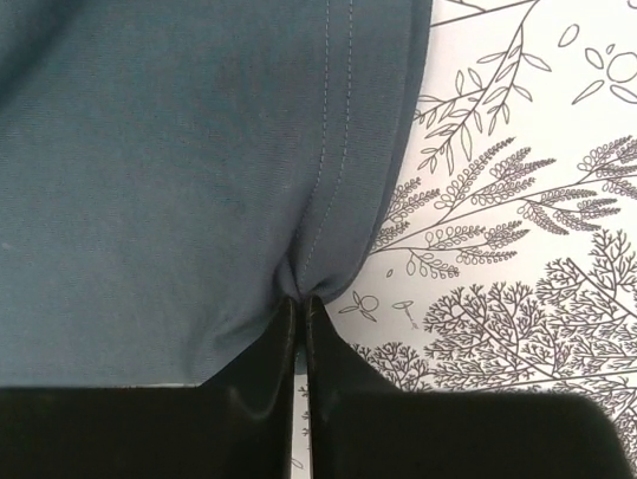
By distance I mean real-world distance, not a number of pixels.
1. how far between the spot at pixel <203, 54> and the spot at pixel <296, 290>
distance from the spot at pixel <203, 54> to the spot at pixel <296, 290> is roughly 0.074 metres
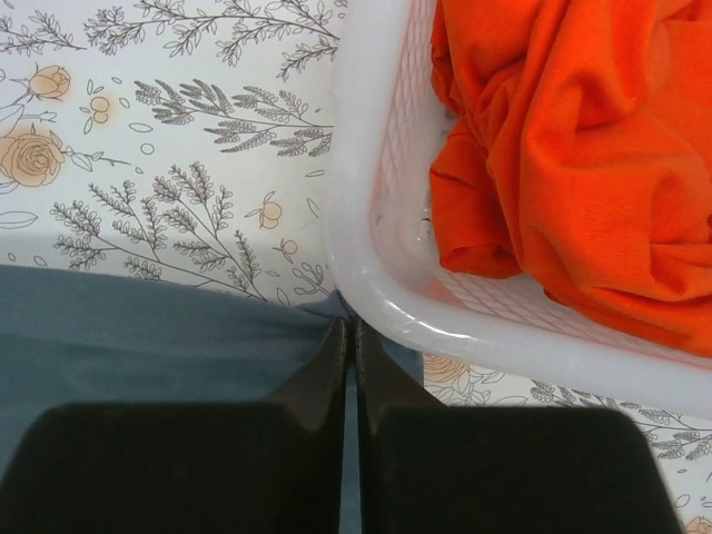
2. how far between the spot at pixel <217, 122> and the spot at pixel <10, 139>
distance from the spot at pixel <217, 122> to the spot at pixel <10, 139> is roughly 0.100 metres
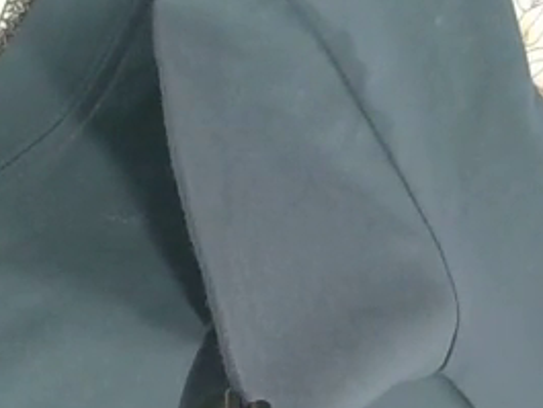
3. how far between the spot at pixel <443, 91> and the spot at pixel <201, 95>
distance from the spot at pixel <443, 91> to the spot at pixel <201, 95> is roughly 0.099 metres
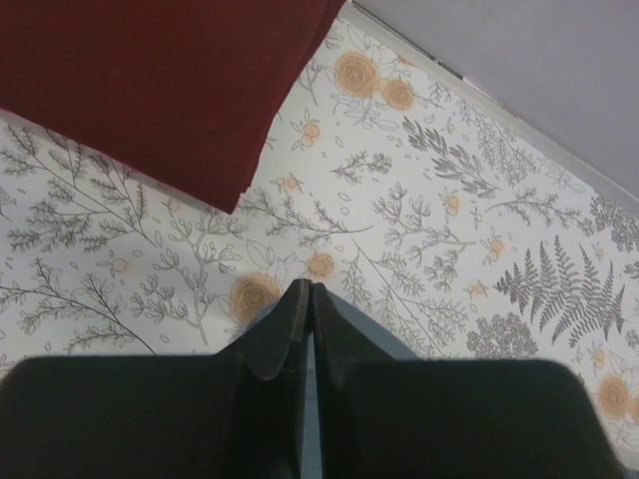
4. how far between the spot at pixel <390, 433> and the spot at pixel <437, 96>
distance from the spot at pixel <390, 433> to the spot at pixel <437, 96> is roughly 0.366 metres
